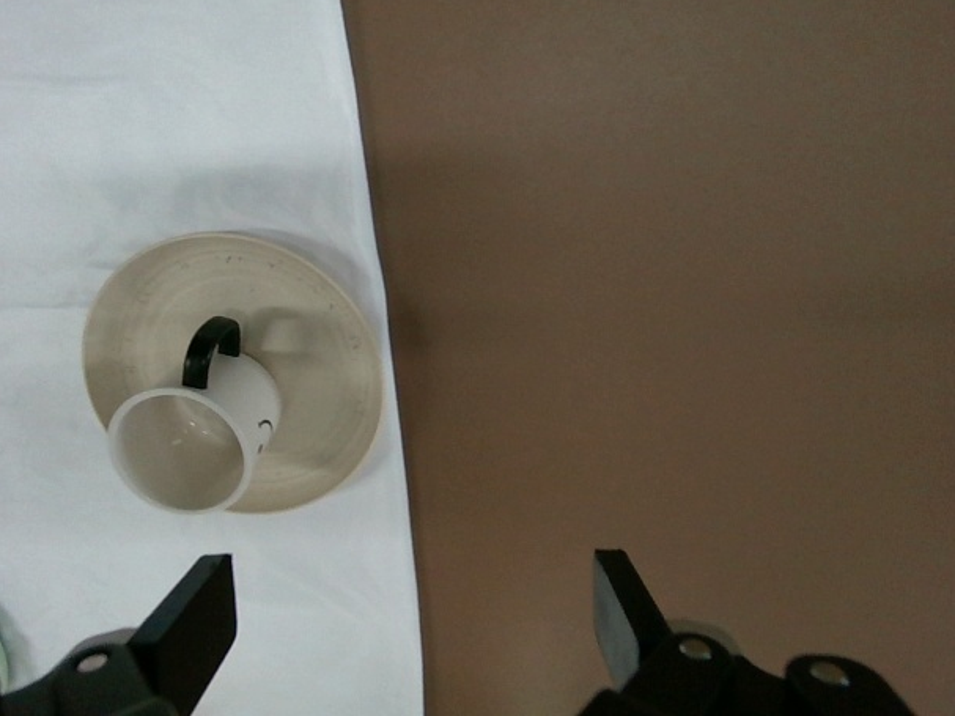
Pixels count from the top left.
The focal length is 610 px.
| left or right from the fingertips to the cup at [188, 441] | left |
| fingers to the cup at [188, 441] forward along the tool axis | 29.6 cm |
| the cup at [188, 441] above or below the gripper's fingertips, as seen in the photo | above |
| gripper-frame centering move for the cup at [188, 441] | 19.0 cm left, then 5.1 cm down |
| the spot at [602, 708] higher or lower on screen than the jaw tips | lower |
